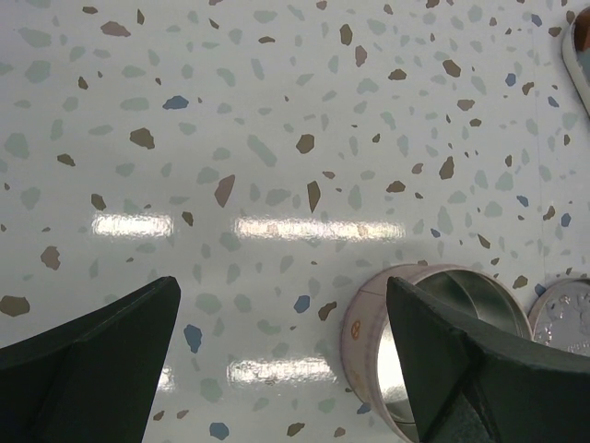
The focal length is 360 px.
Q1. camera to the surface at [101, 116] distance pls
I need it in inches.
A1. 10.7 in

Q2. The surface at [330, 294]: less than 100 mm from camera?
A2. No

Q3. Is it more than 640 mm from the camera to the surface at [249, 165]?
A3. No

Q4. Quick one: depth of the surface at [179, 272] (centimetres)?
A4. 27.5 cm

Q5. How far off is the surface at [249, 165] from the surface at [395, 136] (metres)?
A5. 0.138 m

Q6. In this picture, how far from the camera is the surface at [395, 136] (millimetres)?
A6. 330 mm

